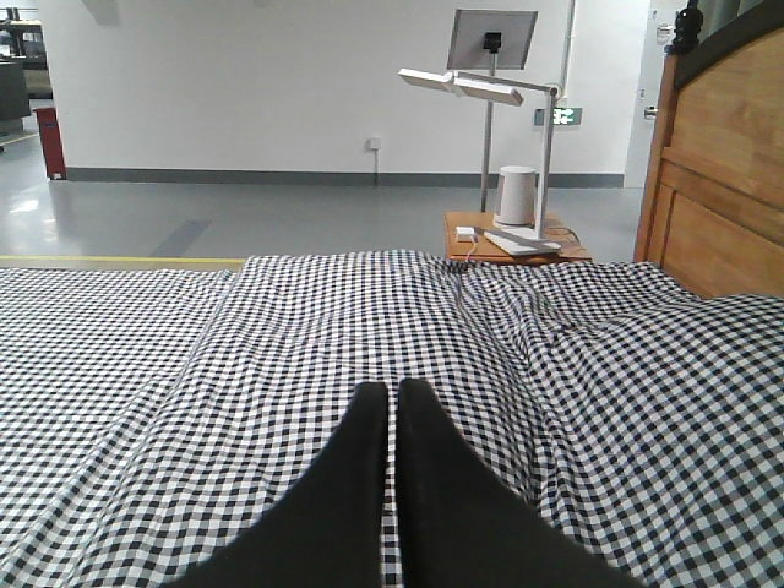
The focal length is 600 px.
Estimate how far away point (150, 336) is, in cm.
118.4
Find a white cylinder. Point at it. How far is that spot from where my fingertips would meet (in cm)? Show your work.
Where the fingertips would meet: at (393, 426), depth ~ 12.0 cm
White cylinder: at (517, 195), depth ~ 188.5 cm
Ahead = object depth - fingertip depth = 188.5 - 12.0 = 176.5 cm
Right of the fingertips ~ 38.5 cm
Down from the fingertips ~ -27.8 cm
Straight-line distance = sqrt(ahead**2 + right**2 + down**2) = sqrt(176.5**2 + 38.5**2 + (-27.8)**2) = 182.8 cm
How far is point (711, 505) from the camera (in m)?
0.64
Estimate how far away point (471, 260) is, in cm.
167.3
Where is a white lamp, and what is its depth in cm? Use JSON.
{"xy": [478, 85], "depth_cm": 150.3}
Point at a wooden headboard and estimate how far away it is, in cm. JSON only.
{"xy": [717, 172], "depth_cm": 122.4}
